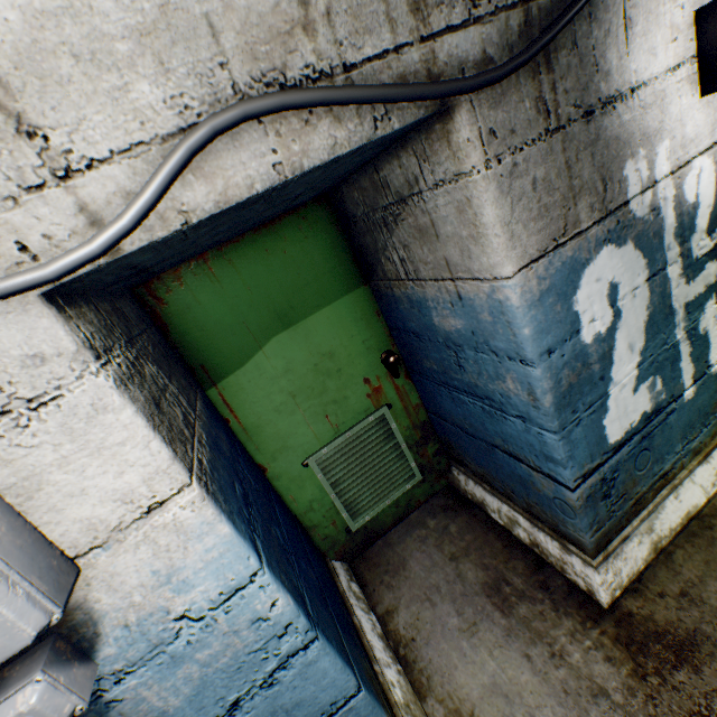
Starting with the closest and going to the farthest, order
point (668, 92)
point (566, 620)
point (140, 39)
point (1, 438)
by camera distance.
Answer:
point (140, 39), point (1, 438), point (668, 92), point (566, 620)

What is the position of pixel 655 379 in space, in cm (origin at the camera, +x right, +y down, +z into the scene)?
(131, 9, 158)

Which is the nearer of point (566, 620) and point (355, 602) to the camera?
point (566, 620)

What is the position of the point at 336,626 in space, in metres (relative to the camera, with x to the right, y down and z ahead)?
(-0.09, 1.08, 1.44)

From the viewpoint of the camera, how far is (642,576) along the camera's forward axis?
65.8 inches

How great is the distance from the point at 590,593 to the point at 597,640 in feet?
0.59

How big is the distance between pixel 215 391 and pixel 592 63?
198 cm

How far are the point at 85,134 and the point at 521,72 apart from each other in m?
1.11

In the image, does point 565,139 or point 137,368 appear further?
point 565,139

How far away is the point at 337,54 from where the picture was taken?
80 cm

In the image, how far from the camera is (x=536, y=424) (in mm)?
1458

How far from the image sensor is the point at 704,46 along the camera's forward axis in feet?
4.09

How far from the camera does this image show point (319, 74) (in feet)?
2.62

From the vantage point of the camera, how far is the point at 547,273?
3.97 feet

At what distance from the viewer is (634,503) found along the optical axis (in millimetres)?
1712

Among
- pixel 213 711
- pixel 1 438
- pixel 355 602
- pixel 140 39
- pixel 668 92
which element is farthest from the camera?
pixel 355 602

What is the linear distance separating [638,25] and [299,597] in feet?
7.08

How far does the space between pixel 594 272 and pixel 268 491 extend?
5.69 ft

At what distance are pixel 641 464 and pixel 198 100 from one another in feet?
7.04

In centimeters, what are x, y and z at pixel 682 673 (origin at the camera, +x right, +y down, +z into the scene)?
(123, 120, 136)

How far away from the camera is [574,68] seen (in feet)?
3.59

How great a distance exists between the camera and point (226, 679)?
102cm

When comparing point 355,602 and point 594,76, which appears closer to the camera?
point 594,76
